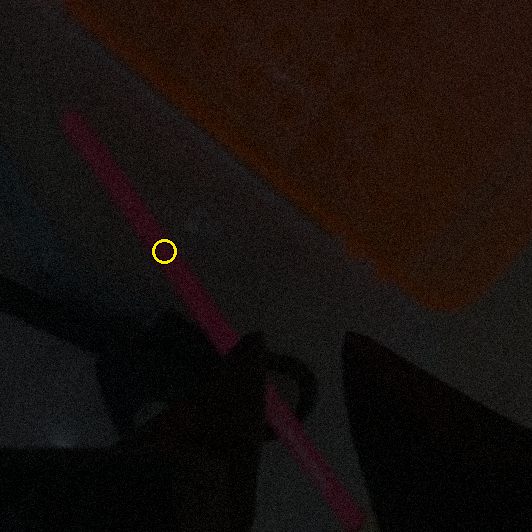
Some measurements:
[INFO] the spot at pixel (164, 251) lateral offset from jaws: 4.1 cm left
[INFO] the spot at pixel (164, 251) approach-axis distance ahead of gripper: 5.6 cm
